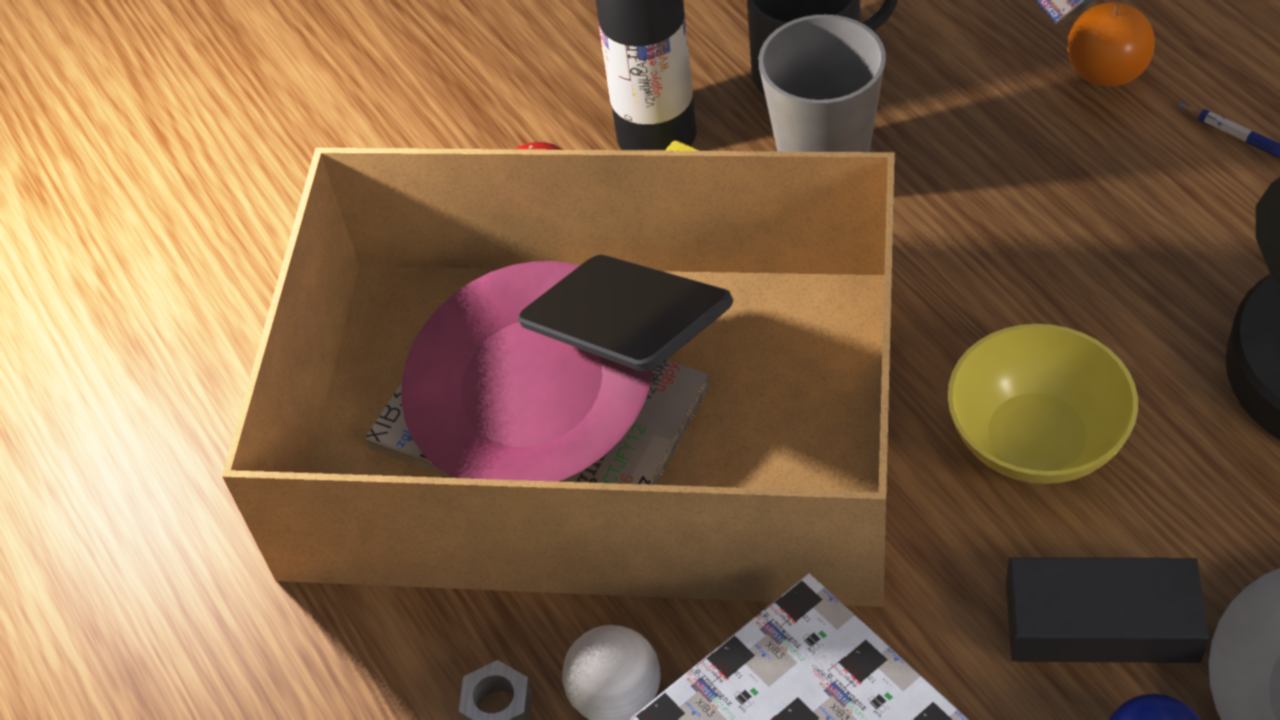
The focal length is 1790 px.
Q1. Guess how far the nut seen at (490, 684) is from the lens. (Unit: mm) Answer in JSON.
A1. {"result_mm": 1059}

Q2. Estimate how far from the lens the block seen at (1106, 610) is. (Unit: mm) Answer in JSON.
A2. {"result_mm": 1025}

Q3. In this picture, how far from the camera is the plate seen at (512, 386) in mm? Answer in JSON.
A3. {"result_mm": 1171}

Q4. Calculate the distance from the block seen at (1106, 610) to the nut seen at (490, 684). (Unit: mm) Answer in JSON.
A4. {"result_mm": 360}

